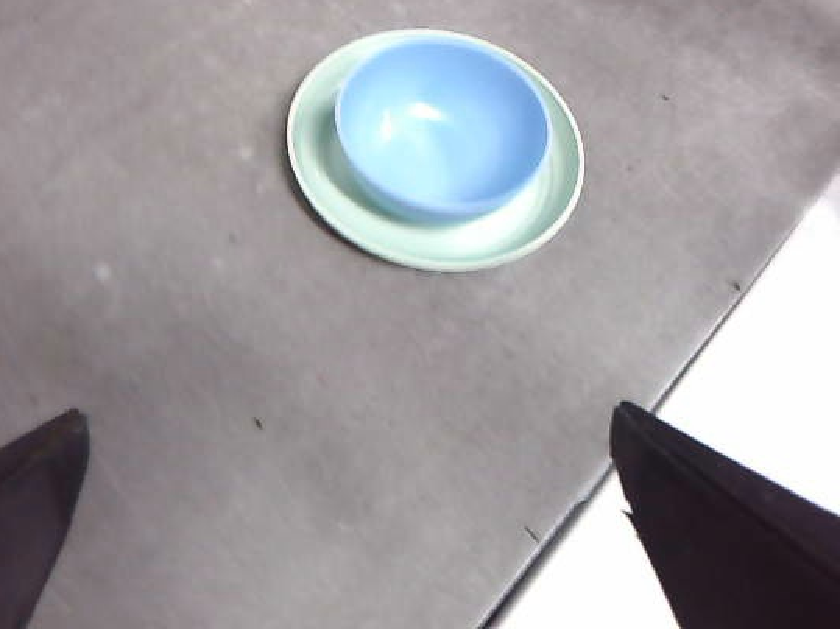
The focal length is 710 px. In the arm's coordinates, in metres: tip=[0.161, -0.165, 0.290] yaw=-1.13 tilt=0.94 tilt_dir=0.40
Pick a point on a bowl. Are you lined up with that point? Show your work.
Bowl: pixel (440, 119)
Spot straight below the gripper: (329, 620)
Offset right in the image ~ 0.073 m
Offset up in the image ~ 0.310 m
Image right, in the arm's axes = (cos(yaw), sin(yaw)) = (cos(-1.13), sin(-1.13)) = (0.427, -0.904)
Image up, in the arm's axes = (-sin(yaw), cos(yaw)) = (0.904, 0.427)
Move = offset right * image right + offset up * image up = 0.073 * (0.427, -0.904) + 0.310 * (0.904, 0.427) = (0.311, 0.066) m
New position = tip + move = (0.161, -0.165) + (0.311, 0.066) = (0.472, -0.099) m
Distance to move = sqrt(0.311**2 + 0.066**2) = 0.318 m
Lined up (within 0.02 m)? 0.318 >= 0.02, so no
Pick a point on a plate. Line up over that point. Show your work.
Plate: pixel (508, 232)
Spot straight below the gripper: (329, 620)
Offset right in the image ~ 0.117 m
Offset up in the image ~ 0.229 m
Image right, in the arm's axes = (cos(yaw), sin(yaw)) = (cos(-1.13), sin(-1.13)) = (0.427, -0.904)
Image up, in the arm's axes = (-sin(yaw), cos(yaw)) = (0.904, 0.427)
Move = offset right * image right + offset up * image up = 0.117 * (0.427, -0.904) + 0.229 * (0.904, 0.427) = (0.257, -0.008) m
New position = tip + move = (0.161, -0.165) + (0.257, -0.008) = (0.418, -0.173) m
Distance to move = sqrt(0.257**2 + (-0.008)**2) = 0.257 m
Lined up to begin with (within 0.02 m)? 0.257 >= 0.02, so no
